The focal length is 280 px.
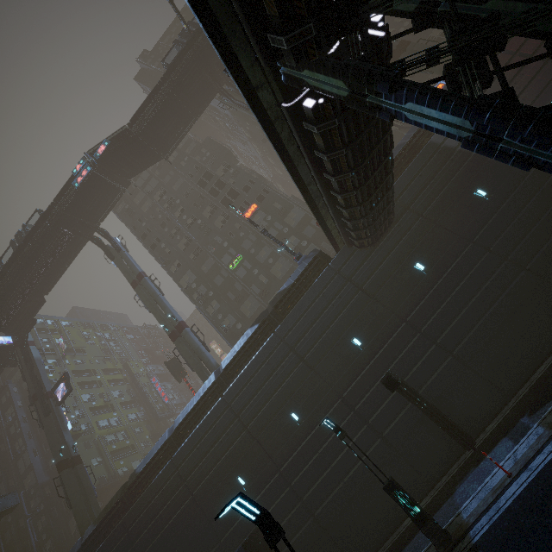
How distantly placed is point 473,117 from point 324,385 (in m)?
15.8

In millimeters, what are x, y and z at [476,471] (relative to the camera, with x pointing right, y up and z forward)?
(8514, -8295, 11719)

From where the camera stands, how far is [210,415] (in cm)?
1962

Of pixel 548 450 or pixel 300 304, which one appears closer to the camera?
pixel 548 450

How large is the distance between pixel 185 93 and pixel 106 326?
62559 millimetres

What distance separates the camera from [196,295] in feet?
116

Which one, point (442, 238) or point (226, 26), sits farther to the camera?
point (442, 238)

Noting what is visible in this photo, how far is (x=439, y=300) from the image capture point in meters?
15.9

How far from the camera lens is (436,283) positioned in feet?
54.4

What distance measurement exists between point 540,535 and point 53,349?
69.7 m

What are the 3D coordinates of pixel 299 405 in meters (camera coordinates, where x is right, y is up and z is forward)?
(1.52, -8.30, 17.64)

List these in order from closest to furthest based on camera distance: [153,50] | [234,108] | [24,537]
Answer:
1. [234,108]
2. [24,537]
3. [153,50]

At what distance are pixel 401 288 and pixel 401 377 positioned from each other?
521cm

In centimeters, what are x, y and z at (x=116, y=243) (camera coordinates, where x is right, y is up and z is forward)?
(-2029, 412, 3519)

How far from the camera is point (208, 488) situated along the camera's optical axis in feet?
60.2

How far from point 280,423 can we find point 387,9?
64.3 feet

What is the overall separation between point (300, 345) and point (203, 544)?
1417cm

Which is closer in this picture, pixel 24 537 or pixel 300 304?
pixel 300 304

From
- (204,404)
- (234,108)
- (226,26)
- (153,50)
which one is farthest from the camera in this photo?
(153,50)

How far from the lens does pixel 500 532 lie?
8203mm

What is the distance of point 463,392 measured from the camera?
14.6m

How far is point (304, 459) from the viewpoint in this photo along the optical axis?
1655 cm

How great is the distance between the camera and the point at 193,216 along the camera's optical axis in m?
39.3
